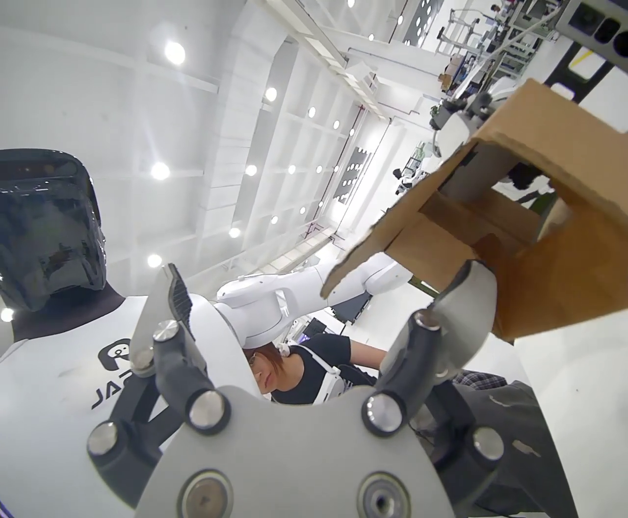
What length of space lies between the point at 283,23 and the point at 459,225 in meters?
5.09

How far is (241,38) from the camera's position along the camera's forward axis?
3.37 meters

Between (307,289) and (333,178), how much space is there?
6.96 metres

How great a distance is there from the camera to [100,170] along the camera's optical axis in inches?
121.35

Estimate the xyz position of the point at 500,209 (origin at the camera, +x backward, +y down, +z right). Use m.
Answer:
(-0.152, -0.028, 0.134)

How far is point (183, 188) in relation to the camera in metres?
4.09

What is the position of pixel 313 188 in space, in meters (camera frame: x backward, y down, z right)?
(-6.701, -1.787, 0.250)

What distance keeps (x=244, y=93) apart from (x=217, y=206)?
2.02 m

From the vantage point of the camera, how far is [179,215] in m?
4.28

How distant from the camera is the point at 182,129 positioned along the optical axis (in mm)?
3642

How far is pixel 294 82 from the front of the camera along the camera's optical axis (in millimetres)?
4582

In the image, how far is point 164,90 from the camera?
126.12 inches

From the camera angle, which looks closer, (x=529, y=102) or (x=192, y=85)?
(x=529, y=102)

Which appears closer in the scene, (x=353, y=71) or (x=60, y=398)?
(x=60, y=398)

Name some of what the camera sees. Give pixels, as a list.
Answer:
- carton (539, 229)

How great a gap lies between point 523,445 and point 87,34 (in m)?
4.38

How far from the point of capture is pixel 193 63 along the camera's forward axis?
3.28m

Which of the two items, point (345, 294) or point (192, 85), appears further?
point (192, 85)
